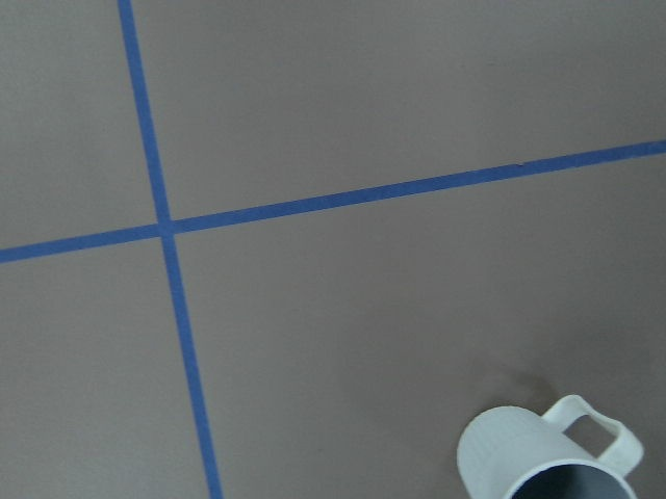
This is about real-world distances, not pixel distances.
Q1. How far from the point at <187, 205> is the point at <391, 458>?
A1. 9.5 inches

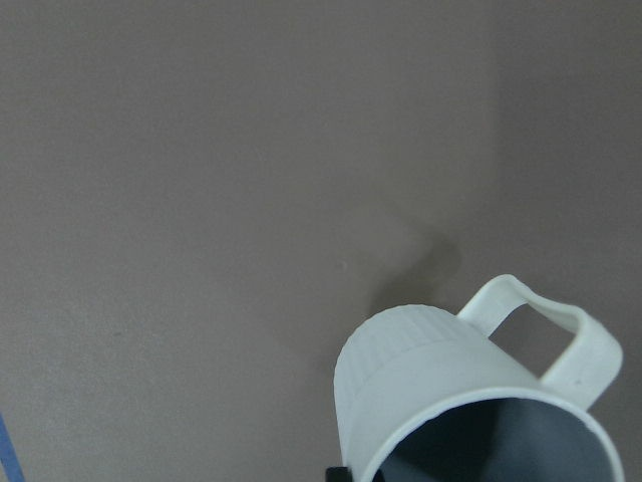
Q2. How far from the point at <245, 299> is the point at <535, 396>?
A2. 5.6 inches

